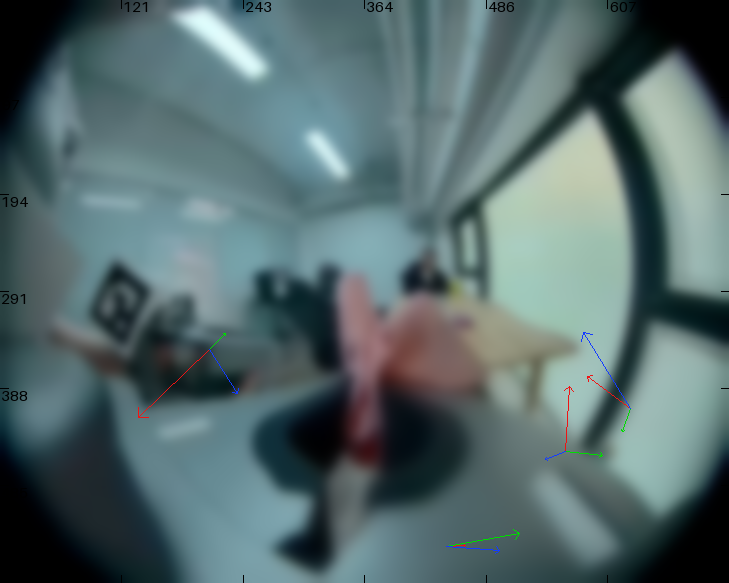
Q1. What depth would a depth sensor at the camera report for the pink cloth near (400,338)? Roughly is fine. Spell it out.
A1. eleven centimetres

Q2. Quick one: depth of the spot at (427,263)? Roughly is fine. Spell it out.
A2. one hundred eighty-seven centimetres

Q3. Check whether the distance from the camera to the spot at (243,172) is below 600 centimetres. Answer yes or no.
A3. yes

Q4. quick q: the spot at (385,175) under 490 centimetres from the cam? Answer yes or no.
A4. yes

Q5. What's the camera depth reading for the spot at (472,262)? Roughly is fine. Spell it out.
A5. two hundred sixteen centimetres

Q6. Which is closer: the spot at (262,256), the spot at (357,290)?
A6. the spot at (357,290)

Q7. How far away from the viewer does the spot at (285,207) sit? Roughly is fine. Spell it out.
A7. three hundred sixty-three centimetres

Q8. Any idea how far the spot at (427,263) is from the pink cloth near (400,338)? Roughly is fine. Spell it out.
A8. one hundred ninety-one centimetres

